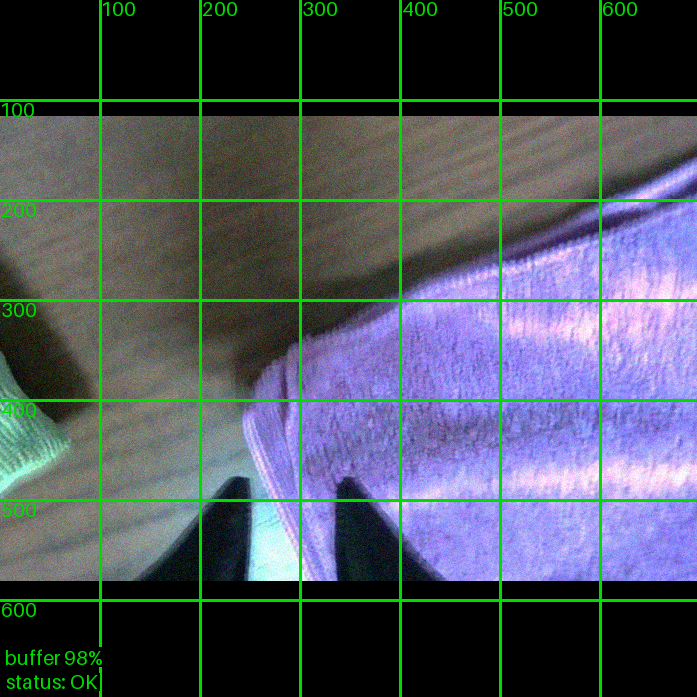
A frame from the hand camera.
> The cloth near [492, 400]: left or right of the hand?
right
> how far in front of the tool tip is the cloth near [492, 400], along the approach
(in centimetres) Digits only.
6.1
